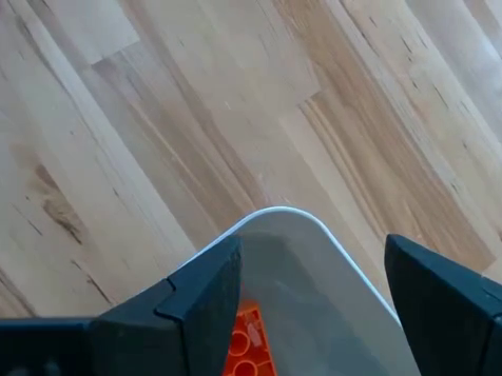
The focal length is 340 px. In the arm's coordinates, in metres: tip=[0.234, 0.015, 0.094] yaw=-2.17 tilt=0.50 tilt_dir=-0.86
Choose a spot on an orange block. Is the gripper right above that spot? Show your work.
Orange block: at (245, 348)
Spot straight below the gripper: (278, 240)
Error right in the image ≈ -0.020 m
Error up in the image ≈ -0.058 m
Image right, in the arm's axes = (cos(yaw), sin(yaw)) = (cos(-2.17), sin(-2.17)) = (-0.564, -0.826)
Image up, in the arm's axes = (-sin(yaw), cos(yaw)) = (0.826, -0.564)
Move = error right × image right + error up × image up = -0.020 × (-0.564, -0.826) + (-0.058) × (0.826, -0.564) = (-0.037, 0.049) m
Goal = tip + move = (0.234, 0.015) + (-0.037, 0.049) = (0.197, 0.064) m
Length of the move = √((-0.037)² + 0.049²) = 0.061 m
Lined up (within 0.02 m)? 0.061 ≥ 0.02, so no
